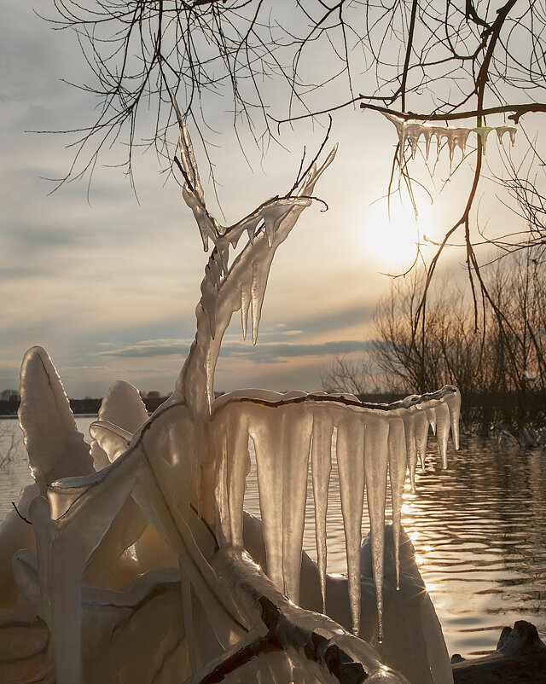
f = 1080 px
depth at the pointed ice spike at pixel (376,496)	1.94 meters.
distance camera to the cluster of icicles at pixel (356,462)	1.90 meters.
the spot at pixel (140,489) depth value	1.80 meters.
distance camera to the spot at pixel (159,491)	1.80 meters.
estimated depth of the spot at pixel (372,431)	1.88 meters.
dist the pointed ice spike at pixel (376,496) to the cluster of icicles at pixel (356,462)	0.09 meters.
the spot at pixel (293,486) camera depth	1.90 meters.
